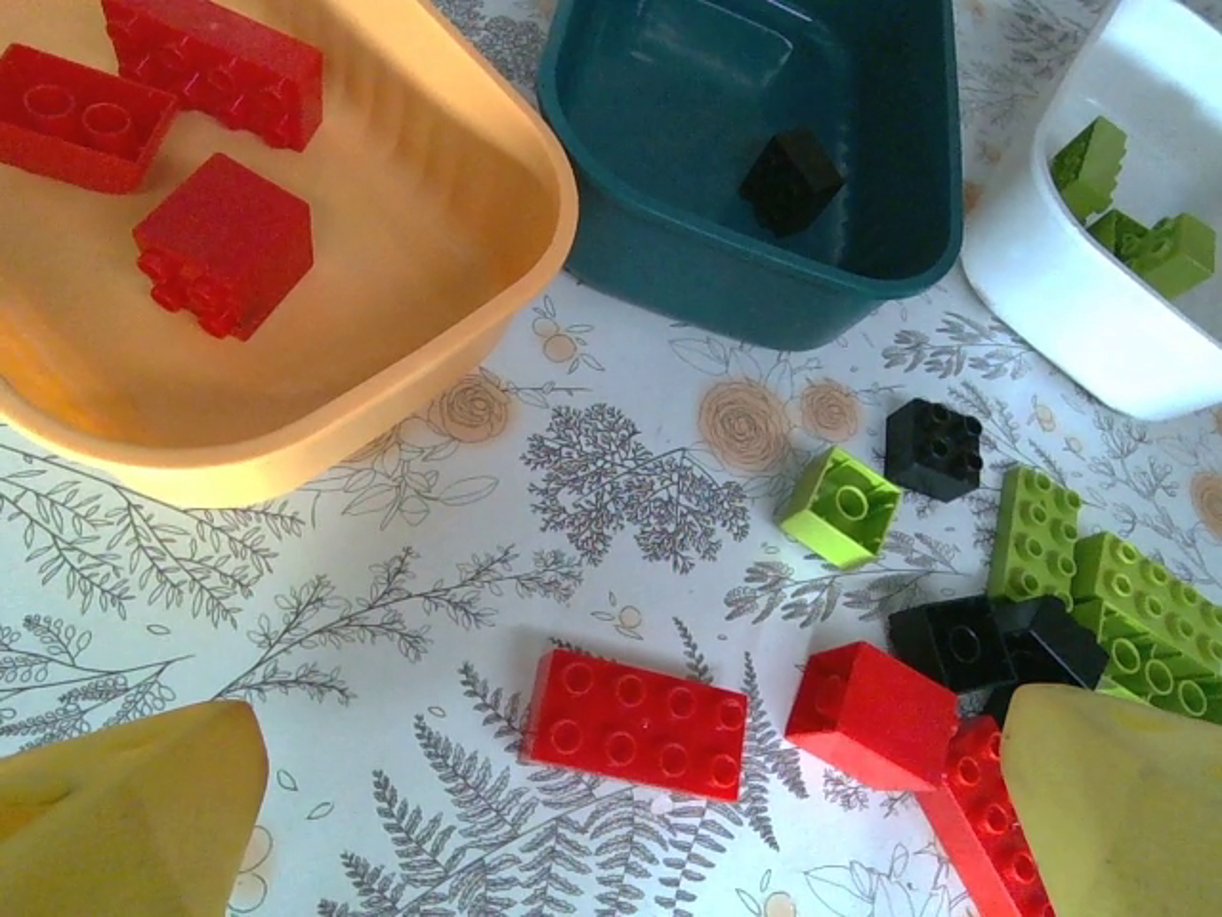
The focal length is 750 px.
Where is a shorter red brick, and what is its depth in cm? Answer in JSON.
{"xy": [881, 721], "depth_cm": 22.7}
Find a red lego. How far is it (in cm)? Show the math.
Location: (604, 717)
Edges: (533, 702), (741, 745)
Apparent size = √((741 − 533)² + (745 − 702)²) = 212 px
True size ≈ 6.4 cm
Depth = focal length × true size / apparent size = 750 × 6.4 / 212 = 22.6 cm
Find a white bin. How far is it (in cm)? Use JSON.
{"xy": [1142, 352], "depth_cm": 31.9}
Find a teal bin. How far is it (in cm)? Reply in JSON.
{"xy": [663, 94], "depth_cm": 34.6}
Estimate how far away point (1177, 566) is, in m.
0.34
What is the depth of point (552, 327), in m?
0.28
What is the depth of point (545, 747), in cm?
20.6
